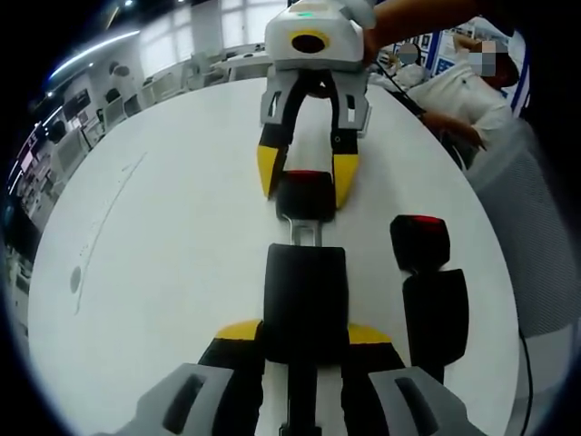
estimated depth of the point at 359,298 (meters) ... 0.14
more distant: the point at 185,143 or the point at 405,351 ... point at 185,143
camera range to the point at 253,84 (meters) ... 0.44
